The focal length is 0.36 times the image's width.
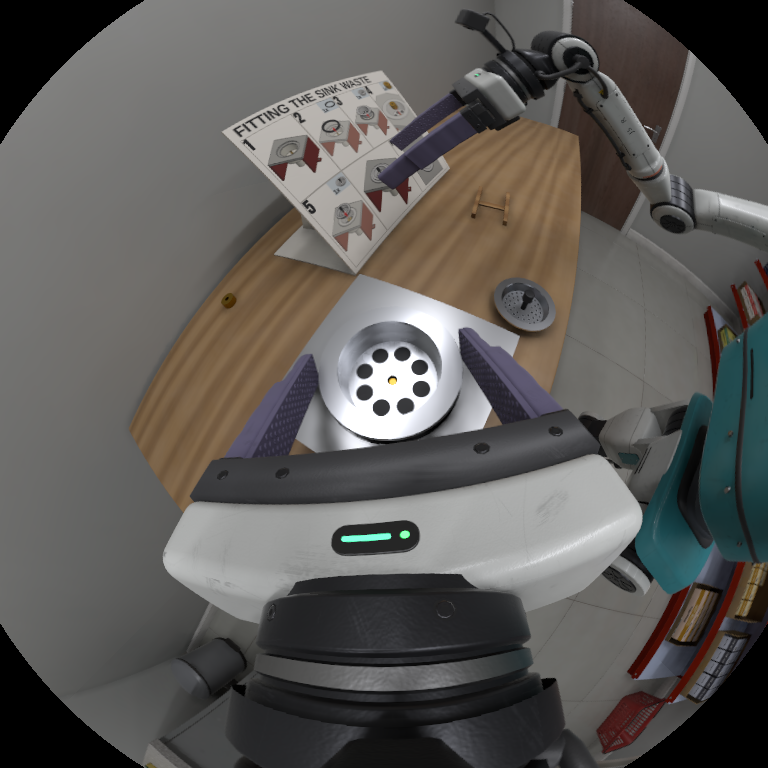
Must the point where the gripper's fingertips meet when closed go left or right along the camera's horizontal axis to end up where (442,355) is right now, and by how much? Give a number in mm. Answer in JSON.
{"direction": "right", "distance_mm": 42}

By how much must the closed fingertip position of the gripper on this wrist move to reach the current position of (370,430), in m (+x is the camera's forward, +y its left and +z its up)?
(-0.017, 0.012, -0.055)

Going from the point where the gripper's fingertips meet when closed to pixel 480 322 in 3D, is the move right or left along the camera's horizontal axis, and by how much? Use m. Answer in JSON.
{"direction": "right", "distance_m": 0.084}

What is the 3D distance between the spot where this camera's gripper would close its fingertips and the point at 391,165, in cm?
21.1

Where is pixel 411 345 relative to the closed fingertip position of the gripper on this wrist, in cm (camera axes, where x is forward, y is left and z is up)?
(3.7, -2.3, 1.2)

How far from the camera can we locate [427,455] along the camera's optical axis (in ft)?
0.239

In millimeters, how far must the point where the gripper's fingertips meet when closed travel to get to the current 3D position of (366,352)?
45

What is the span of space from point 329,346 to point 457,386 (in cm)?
10.7

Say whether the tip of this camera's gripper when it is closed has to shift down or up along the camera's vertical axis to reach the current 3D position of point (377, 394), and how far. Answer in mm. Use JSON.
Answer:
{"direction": "down", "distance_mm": 31}

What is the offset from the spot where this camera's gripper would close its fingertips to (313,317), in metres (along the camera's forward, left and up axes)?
(0.173, 0.105, 0.074)

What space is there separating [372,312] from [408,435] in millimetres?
108

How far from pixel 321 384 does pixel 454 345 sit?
0.354 ft

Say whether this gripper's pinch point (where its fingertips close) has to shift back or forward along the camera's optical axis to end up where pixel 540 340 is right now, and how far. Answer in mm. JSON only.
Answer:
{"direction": "forward", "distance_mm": 114}

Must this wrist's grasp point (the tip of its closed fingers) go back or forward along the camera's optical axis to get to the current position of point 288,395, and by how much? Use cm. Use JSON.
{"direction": "back", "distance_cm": 5.6}

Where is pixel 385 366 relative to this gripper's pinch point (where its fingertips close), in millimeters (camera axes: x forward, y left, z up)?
(33, 1, -7)

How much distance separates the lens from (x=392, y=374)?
0.236 metres

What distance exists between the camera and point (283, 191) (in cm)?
28.4

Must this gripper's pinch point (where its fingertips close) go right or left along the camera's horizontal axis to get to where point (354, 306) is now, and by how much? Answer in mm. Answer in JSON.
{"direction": "left", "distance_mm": 30}

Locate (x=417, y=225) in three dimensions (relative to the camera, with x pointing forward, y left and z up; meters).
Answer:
(0.429, -0.060, 0.284)

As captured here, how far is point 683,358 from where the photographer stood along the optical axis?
40.39 inches
